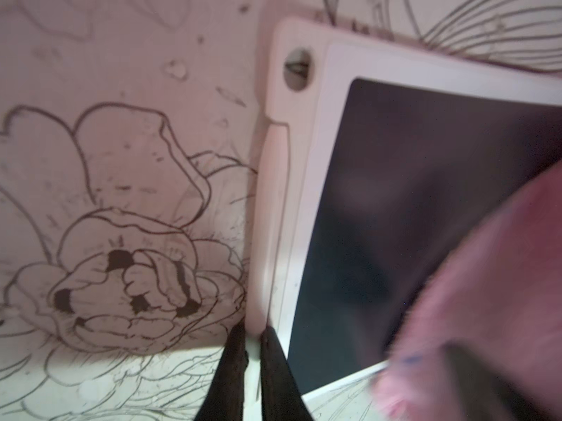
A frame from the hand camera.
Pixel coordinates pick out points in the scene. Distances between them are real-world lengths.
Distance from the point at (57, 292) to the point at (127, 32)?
Roughly 6.2 cm
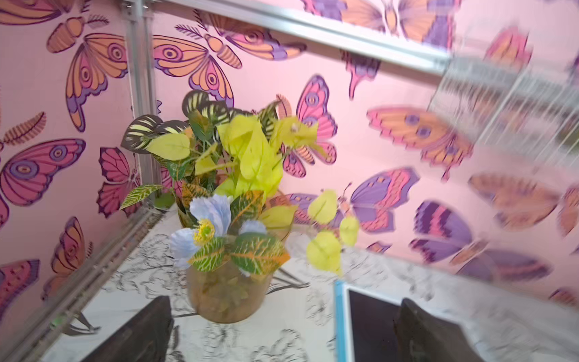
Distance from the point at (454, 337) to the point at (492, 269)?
Roughly 72.0 cm
